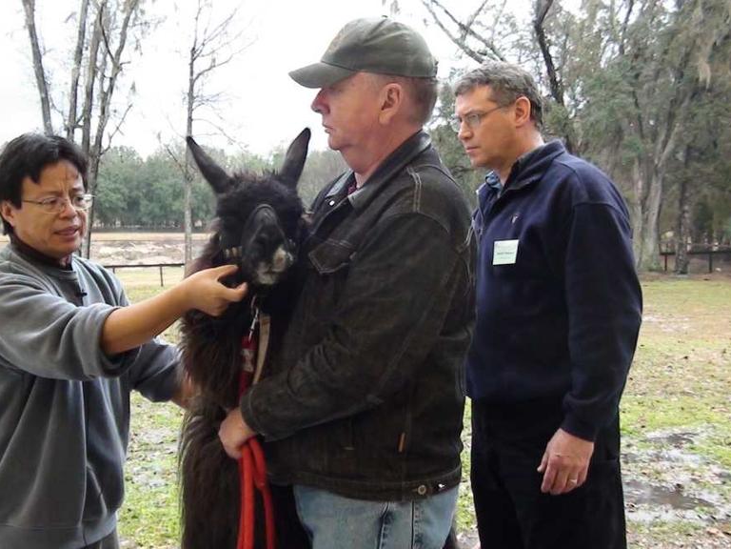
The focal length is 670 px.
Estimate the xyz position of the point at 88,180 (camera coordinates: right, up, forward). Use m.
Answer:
(-0.92, 0.31, 2.17)

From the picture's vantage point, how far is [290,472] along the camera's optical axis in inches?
70.7

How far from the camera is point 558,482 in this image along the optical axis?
8.51 feet

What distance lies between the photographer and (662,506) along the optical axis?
5005 mm

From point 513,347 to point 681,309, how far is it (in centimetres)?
1864

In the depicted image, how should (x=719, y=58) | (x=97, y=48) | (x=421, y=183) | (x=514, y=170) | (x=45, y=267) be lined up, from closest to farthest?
(x=421, y=183), (x=45, y=267), (x=514, y=170), (x=97, y=48), (x=719, y=58)

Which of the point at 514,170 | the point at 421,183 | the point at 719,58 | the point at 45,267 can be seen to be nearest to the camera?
the point at 421,183

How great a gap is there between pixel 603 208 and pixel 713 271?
35905 millimetres

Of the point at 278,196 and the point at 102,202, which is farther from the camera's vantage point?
the point at 102,202

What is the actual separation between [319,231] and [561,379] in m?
1.31

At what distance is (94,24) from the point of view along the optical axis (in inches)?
601

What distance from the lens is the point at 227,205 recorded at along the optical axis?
6.53 ft

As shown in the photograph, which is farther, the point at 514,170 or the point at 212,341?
the point at 514,170

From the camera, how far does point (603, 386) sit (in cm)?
249

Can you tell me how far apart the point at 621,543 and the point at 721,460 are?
3846mm

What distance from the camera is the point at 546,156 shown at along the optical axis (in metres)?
2.89

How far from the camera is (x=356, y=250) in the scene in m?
1.72

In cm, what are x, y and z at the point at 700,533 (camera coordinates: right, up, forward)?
(218, -169, 456)

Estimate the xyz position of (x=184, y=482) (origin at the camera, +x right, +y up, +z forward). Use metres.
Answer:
(-0.59, -0.68, 2.15)

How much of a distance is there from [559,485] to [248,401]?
4.64ft

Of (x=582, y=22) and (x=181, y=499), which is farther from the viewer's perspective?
(x=582, y=22)

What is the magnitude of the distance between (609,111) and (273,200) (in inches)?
1073

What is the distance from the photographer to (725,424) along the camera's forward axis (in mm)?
7156
